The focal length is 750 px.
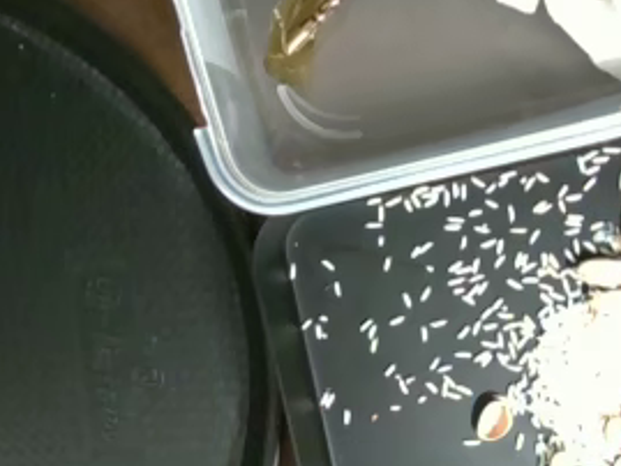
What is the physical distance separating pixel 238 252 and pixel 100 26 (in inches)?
4.20

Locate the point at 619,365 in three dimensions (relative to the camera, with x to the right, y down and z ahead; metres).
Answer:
(0.128, 0.055, 0.316)

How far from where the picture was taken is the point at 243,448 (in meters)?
0.326

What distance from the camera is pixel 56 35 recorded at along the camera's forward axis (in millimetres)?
306

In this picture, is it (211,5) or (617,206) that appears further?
(617,206)

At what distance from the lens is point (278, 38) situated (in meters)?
0.285

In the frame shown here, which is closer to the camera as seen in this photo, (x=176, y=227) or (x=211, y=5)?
(x=211, y=5)

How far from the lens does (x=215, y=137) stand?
213 mm

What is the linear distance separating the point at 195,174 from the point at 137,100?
3.9 centimetres

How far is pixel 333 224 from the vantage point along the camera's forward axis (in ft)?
1.037

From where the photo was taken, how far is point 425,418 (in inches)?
12.76

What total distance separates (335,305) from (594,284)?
0.351 ft

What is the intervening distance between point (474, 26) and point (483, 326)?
123 millimetres

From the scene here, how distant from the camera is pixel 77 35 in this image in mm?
301

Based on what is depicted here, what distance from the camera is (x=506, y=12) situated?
30.3 cm

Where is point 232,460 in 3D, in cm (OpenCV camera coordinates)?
(-3.5, 10.0, 32.7)

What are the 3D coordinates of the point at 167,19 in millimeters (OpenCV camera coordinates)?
(-60, -89, 312)

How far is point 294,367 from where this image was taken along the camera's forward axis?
31.6 centimetres

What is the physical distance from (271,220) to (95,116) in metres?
0.087

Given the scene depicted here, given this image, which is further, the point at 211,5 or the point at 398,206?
the point at 398,206

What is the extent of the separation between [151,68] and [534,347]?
0.195 meters
